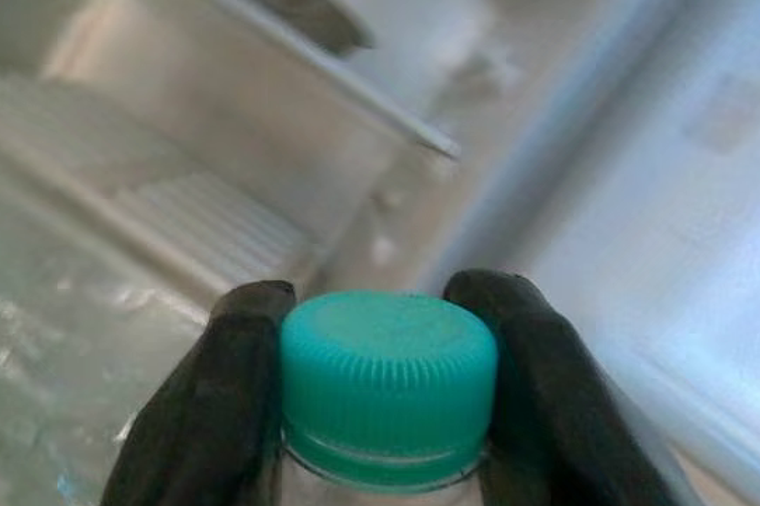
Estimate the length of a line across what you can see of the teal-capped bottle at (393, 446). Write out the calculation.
Physical span: about 2.6 cm
Endpoints: (286, 446), (483, 446)
Span in pixels = 483 - 286 = 197 px
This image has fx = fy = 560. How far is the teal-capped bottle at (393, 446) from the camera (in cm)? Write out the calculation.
Distance from the camera = focal length * physical span / span in pixels = 560 * 2.6 / 197 = 7.4 cm
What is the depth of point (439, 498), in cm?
7.5
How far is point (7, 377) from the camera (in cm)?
41.1
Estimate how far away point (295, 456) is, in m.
0.076
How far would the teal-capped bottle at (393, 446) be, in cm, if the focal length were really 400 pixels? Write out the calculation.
Distance from the camera = focal length * physical span / span in pixels = 400 * 2.6 / 197 = 5.3 cm
